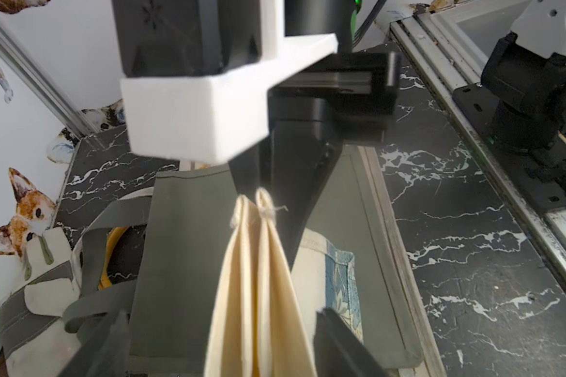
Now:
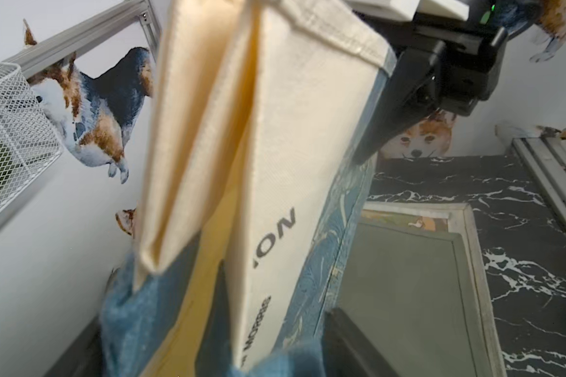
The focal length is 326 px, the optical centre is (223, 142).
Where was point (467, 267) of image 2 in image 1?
[366, 176]
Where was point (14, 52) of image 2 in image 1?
out of view
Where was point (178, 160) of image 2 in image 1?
moved
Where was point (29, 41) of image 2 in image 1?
out of view
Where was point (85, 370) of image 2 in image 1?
on the gripper
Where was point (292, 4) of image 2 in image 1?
moved
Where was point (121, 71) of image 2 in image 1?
out of view
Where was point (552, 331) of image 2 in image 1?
[445, 216]
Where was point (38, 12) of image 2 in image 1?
out of view
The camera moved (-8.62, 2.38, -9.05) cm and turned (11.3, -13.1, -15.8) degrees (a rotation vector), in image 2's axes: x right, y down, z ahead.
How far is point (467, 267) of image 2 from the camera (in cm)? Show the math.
Same point in image 1: (366, 176)
Lens distortion: small, but non-square pixels can throw off triangulation
Estimated depth ≈ 44.6 cm
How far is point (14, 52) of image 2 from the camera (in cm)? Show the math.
Same point in image 1: out of view, so can't triangulate
Estimated depth ≈ 48.4 cm
